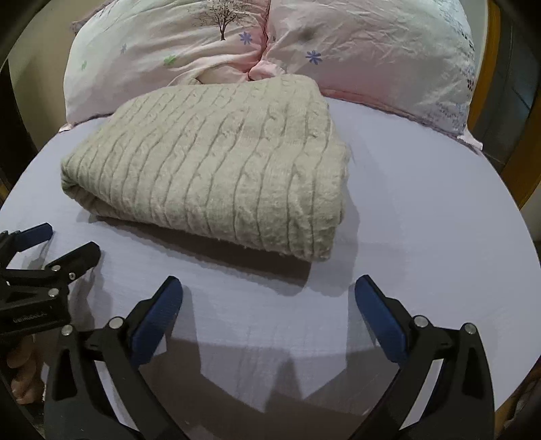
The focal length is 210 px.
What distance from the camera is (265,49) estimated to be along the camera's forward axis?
0.242m

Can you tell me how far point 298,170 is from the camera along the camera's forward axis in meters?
0.090

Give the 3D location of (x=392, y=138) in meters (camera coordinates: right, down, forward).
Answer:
(0.165, -0.110, 0.239)

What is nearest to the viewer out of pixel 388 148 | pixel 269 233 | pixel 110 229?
pixel 269 233

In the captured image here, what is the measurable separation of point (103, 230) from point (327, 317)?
0.569ft

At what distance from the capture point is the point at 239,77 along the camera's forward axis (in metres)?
0.260

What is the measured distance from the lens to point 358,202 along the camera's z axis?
16.0cm

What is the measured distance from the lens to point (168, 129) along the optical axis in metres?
0.120

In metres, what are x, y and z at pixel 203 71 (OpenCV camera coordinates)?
(-0.108, -0.223, 0.245)

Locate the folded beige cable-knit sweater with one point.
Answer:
[216, 169]

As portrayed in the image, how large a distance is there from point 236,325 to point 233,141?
0.100m

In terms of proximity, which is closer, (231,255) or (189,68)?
(231,255)

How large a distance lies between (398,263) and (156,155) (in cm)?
17.5

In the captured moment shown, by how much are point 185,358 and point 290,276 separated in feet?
0.248

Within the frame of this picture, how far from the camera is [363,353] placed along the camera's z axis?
0.086 m

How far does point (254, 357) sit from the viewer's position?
0.085 m

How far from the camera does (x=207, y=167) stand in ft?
0.331

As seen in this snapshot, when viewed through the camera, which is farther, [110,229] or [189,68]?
[189,68]
